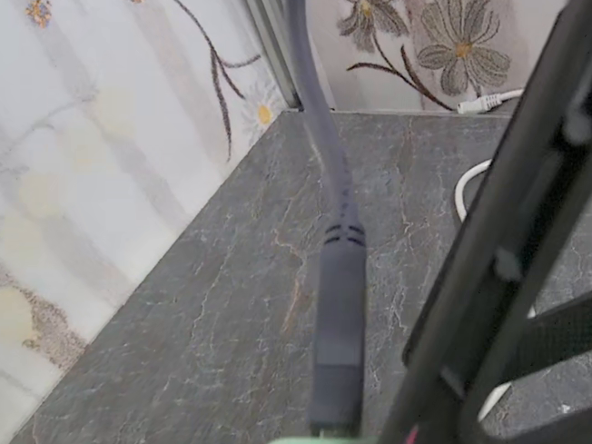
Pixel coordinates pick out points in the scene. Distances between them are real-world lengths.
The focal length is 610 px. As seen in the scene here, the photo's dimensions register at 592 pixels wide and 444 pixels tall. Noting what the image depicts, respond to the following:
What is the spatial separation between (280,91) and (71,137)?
0.930 ft

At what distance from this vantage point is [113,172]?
0.61 metres

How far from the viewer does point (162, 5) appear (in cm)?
65.2

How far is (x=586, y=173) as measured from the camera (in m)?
0.06

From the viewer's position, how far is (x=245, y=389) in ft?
1.45

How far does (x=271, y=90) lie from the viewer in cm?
77.9

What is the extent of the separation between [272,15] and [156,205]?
239 mm

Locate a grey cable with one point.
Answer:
(338,313)

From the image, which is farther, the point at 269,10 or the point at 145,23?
the point at 269,10

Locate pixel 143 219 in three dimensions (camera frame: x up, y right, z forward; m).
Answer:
(-0.002, -0.145, 0.633)

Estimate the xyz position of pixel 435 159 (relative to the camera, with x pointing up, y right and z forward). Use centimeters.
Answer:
(5.2, 13.2, 56.1)

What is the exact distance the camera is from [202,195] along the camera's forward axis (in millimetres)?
687

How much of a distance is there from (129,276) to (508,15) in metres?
0.44

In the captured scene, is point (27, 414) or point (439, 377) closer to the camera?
point (439, 377)

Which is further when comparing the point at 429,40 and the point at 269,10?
the point at 269,10

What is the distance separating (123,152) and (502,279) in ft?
1.92

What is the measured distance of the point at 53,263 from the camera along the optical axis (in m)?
0.56

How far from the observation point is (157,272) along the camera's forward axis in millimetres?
583
